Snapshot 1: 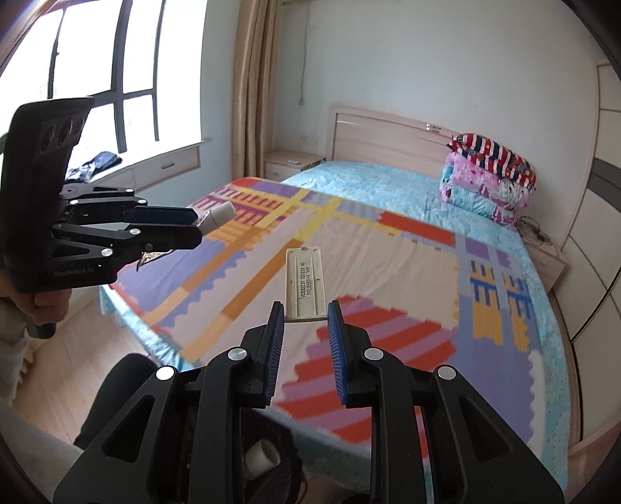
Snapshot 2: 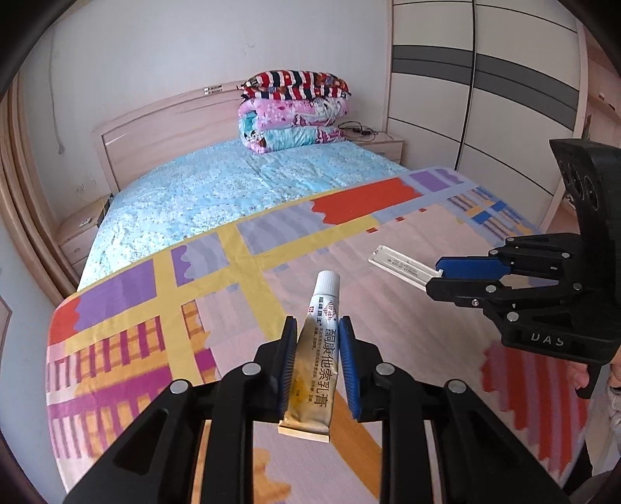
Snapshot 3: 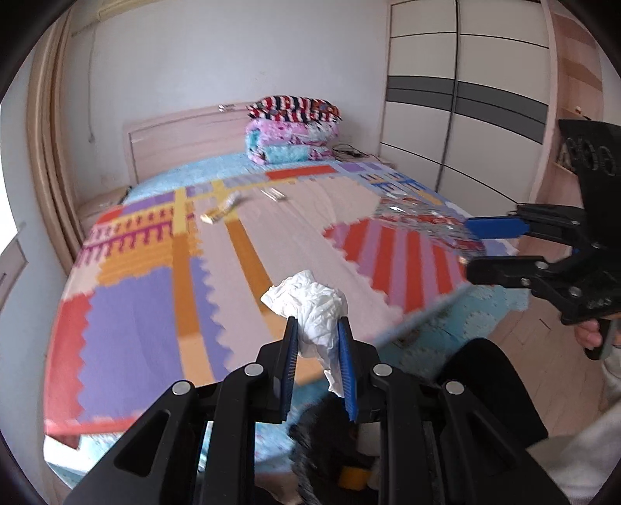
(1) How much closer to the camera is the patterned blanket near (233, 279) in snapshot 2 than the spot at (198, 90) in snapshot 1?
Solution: 106.6 centimeters
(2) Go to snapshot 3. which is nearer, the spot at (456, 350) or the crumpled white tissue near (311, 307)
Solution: The crumpled white tissue near (311, 307)
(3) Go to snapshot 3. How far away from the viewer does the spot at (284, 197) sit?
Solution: 43.4 centimeters
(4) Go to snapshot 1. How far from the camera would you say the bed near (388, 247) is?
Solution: 42.5 centimeters
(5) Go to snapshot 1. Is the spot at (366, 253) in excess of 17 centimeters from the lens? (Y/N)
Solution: Y
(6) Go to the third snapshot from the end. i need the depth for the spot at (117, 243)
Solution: 10.3 centimeters
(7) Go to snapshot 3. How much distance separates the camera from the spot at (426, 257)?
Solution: 31.9 centimeters
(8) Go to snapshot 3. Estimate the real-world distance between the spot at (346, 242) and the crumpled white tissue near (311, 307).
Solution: 22.8 centimeters
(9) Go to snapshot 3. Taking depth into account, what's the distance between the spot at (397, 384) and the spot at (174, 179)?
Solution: 179.4 centimeters
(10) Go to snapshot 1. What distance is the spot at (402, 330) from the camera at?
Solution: 28.4 centimeters
